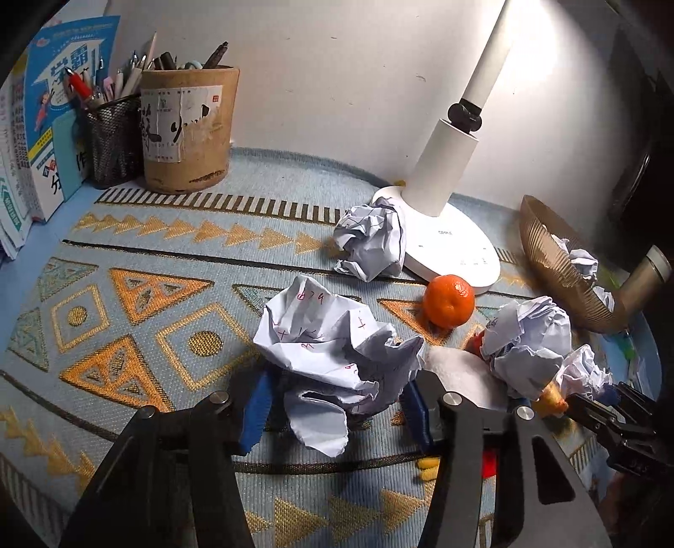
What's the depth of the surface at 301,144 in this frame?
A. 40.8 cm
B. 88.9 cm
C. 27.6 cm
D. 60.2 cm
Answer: C
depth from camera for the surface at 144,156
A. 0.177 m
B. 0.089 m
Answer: A
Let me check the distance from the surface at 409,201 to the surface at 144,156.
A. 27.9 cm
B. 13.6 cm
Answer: A
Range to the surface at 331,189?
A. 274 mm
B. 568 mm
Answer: A
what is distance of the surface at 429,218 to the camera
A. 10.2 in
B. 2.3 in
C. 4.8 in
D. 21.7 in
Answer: A
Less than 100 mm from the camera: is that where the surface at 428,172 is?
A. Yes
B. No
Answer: B
